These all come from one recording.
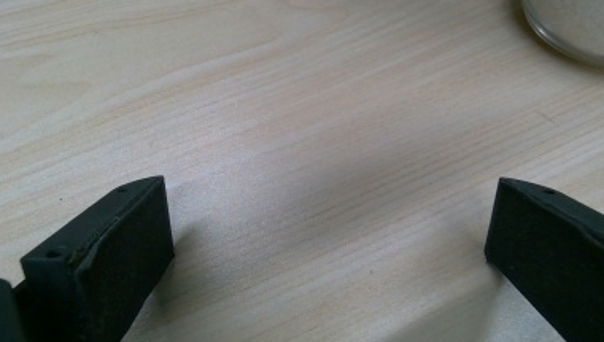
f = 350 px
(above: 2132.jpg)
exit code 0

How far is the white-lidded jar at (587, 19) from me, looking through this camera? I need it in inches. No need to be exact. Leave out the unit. 6
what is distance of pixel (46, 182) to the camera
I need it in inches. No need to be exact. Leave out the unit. 4
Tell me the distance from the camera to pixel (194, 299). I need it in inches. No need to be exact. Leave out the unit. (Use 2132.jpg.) 4
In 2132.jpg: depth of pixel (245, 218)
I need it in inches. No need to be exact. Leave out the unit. 4
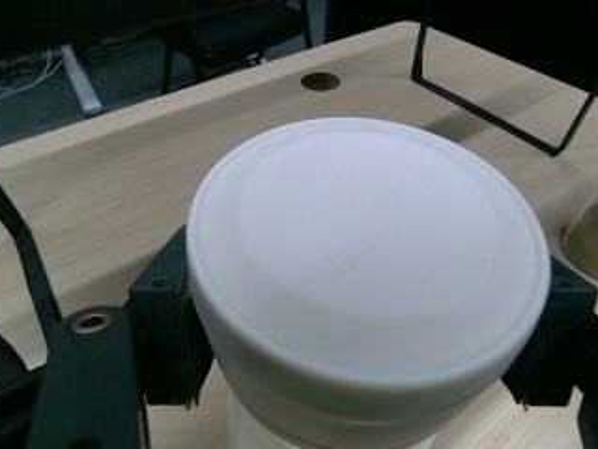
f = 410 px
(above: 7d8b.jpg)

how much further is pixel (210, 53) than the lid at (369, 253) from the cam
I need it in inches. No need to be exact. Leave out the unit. 40
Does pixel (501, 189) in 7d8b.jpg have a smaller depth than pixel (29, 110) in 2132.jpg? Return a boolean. True
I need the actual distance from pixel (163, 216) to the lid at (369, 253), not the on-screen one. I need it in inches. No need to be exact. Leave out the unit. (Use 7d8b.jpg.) 12
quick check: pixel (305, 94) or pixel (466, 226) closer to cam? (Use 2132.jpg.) pixel (466, 226)
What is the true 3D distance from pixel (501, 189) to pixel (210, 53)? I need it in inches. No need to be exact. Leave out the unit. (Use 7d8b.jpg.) 45
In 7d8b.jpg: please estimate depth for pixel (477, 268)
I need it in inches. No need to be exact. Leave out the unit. 3
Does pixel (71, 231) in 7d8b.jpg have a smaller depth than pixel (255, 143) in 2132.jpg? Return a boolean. False
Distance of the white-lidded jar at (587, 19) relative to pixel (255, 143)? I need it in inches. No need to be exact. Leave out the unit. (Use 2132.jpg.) 6
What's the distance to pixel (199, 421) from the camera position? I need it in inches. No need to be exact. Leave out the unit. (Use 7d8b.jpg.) 9
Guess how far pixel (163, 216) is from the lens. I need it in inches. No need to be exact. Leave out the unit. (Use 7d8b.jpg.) 14
